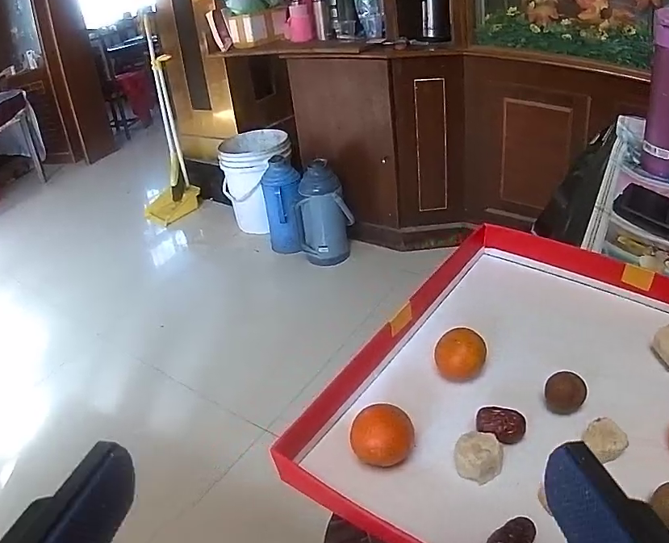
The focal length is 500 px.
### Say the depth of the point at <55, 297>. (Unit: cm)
About 187.9 cm.

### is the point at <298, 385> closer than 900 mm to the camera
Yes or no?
no

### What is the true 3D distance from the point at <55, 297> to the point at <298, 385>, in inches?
approx 48.5 in

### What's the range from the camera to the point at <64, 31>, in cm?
I'd say 286.3 cm.

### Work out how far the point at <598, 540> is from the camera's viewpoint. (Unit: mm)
77 mm, roughly.

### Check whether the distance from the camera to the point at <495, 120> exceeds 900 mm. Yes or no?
yes

